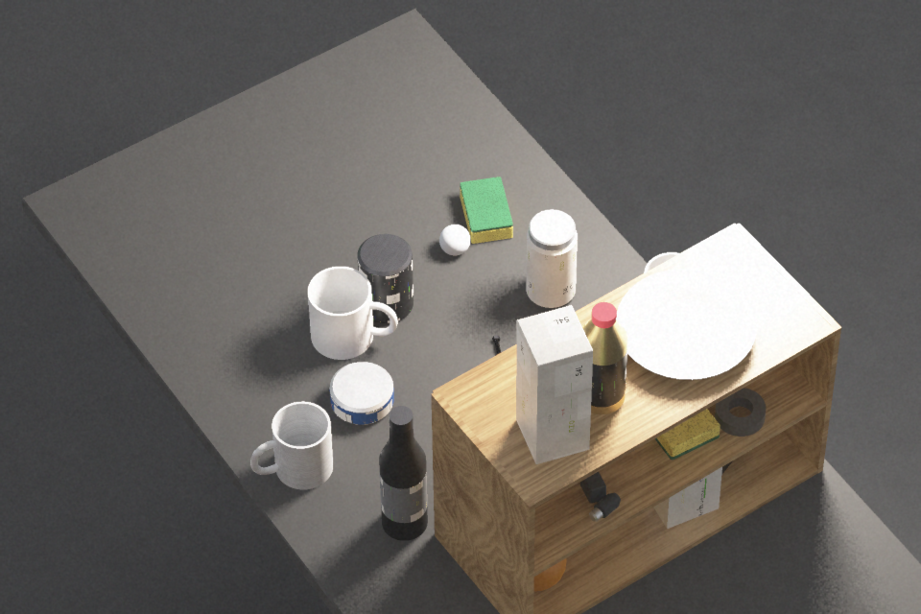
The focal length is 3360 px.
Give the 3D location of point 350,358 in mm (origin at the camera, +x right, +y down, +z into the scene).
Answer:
(-149, 69, 4550)

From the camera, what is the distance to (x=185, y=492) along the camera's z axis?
5290mm

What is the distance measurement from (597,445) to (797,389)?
361mm

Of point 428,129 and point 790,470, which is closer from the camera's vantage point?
point 790,470

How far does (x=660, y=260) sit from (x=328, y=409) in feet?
1.603

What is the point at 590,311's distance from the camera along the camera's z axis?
421.1 cm

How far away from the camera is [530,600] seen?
418.1cm

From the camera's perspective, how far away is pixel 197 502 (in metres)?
5.278

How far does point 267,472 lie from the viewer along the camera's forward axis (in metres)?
4.401

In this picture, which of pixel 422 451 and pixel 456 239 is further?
pixel 456 239

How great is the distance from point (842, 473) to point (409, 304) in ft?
3.360

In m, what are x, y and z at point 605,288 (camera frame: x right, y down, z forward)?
(0.200, -0.026, 4.624)

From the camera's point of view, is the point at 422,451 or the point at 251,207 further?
the point at 251,207

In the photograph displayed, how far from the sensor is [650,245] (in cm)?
560.0

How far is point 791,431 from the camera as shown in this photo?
4.433 metres

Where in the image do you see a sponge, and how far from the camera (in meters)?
(485, 210), 4.673 meters

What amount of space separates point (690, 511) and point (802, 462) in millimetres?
179

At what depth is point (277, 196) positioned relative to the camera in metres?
4.733
